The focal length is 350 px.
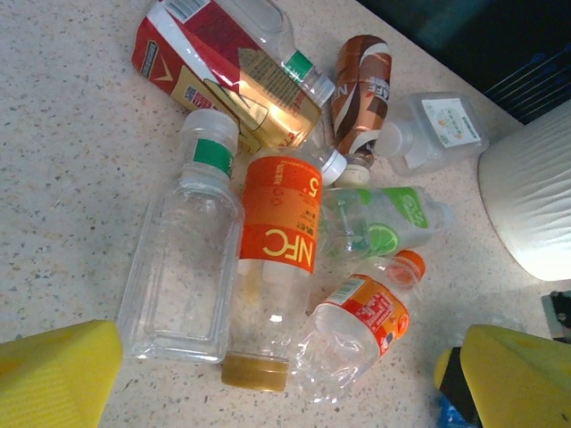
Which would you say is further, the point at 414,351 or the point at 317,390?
the point at 414,351

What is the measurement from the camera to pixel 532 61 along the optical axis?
1.857 feet

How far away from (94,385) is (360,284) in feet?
0.67

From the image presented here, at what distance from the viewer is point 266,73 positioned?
0.25m

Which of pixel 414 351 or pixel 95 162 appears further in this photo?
pixel 414 351

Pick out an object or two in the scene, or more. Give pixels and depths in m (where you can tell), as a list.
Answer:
- orange-label bottle [278, 242]: 0.218 m
- square clear bottle [183, 268]
- crushed orange-cap bottle [357, 331]: 0.226 m
- brown bottle [361, 89]: 0.332 m
- red-and-gold bottle [224, 62]: 0.237 m
- green-label bottle [384, 224]: 0.271 m

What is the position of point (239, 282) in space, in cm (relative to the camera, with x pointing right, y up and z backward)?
(-2.8, -4.2, -21.4)

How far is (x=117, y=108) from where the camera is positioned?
0.25 meters

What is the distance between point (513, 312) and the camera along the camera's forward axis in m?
0.42

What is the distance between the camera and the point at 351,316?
0.23m

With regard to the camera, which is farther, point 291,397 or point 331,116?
point 331,116

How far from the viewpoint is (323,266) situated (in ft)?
0.99

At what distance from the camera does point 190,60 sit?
0.23 metres

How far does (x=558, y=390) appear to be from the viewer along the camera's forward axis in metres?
0.06

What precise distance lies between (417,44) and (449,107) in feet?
0.69

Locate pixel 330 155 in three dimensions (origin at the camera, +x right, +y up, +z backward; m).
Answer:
(0.037, 0.047, -0.285)

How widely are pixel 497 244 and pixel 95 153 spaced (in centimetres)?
47.8

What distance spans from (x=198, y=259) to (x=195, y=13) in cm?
16.8
